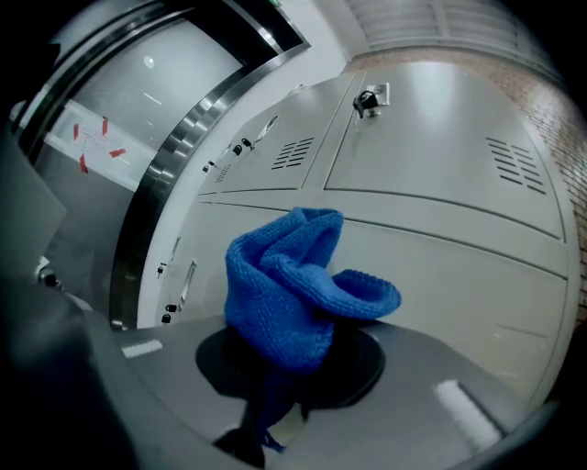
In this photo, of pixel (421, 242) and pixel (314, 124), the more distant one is pixel (314, 124).
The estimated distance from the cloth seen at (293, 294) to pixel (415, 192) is 12.3 centimeters.
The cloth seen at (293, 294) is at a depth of 6.2 centimeters.
